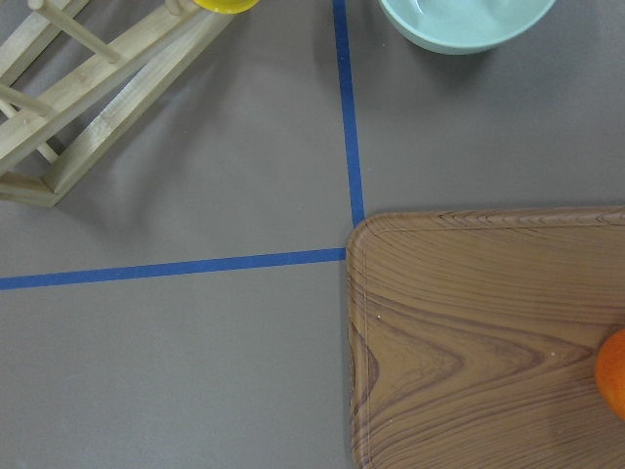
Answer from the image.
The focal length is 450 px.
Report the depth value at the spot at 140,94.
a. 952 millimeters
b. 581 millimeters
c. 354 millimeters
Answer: c
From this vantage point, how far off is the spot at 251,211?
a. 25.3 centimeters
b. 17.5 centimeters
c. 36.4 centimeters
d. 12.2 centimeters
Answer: c
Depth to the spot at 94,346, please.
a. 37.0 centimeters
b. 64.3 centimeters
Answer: a
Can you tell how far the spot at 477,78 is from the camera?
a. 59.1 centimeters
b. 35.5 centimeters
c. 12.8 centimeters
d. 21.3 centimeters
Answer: b
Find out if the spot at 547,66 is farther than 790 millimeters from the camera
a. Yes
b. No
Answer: b
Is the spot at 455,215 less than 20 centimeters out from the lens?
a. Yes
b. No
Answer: b
